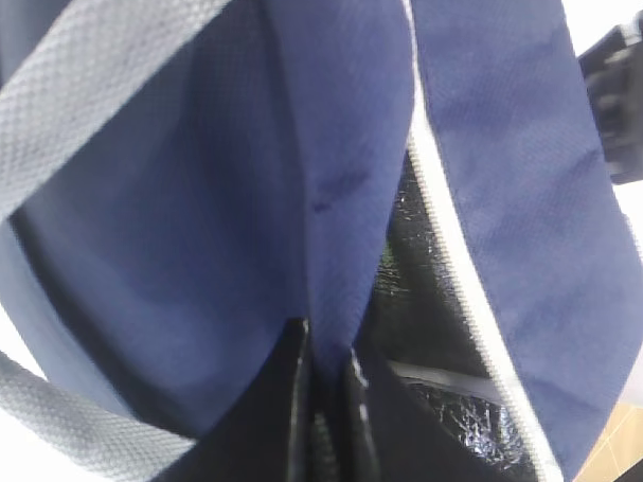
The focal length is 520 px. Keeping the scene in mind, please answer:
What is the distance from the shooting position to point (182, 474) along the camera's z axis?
0.065m

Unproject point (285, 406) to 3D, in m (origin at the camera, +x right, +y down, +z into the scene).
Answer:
(-0.006, 0.026, 0.082)

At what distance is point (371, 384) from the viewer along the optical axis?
0.089 m

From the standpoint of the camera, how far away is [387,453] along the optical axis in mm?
70

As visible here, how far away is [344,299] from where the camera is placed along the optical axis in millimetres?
103

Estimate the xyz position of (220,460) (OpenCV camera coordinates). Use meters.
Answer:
(-0.013, 0.028, 0.068)

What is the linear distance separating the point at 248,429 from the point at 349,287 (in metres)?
0.036

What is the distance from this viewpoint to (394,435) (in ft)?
0.244

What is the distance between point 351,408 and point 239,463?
0.025 m

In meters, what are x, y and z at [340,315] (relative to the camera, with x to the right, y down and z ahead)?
(0.004, 0.014, 0.102)

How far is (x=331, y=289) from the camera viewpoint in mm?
103

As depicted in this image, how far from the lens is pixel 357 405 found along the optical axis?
0.084 metres

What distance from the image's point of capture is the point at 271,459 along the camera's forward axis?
6.8 cm

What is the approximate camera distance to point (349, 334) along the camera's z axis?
104 millimetres
